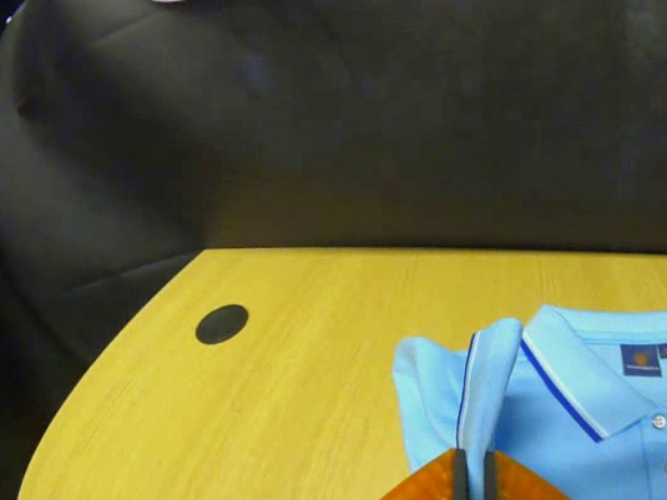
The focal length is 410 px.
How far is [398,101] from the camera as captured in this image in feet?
0.97

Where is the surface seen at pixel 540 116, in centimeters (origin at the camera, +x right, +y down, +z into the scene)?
(14.4, -12.0, 25.6)

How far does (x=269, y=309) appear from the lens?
35.5 cm

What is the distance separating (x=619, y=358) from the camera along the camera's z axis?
19.1cm

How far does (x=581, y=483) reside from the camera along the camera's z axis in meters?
0.13

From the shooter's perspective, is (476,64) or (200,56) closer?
(476,64)

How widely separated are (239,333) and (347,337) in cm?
10.2

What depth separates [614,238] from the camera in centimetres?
28.6

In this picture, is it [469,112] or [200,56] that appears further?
[200,56]

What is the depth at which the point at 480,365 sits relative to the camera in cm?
15.4

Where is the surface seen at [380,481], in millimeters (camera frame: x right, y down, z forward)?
(15, 136, 177)

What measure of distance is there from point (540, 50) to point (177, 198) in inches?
15.98

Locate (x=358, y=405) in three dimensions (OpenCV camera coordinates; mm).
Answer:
(10, 108, 231)

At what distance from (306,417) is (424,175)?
232 mm

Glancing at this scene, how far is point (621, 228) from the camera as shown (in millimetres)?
277

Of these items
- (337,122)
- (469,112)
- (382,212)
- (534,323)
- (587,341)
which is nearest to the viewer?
(587,341)

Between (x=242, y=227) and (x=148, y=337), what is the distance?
6.63 inches

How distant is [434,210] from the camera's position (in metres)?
0.35

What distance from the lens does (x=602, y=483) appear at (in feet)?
0.41

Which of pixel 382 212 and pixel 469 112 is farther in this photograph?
pixel 382 212

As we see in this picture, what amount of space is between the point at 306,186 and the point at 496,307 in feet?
0.71

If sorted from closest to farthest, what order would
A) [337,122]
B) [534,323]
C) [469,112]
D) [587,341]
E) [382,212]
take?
[587,341]
[534,323]
[469,112]
[337,122]
[382,212]

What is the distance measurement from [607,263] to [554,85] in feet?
0.60
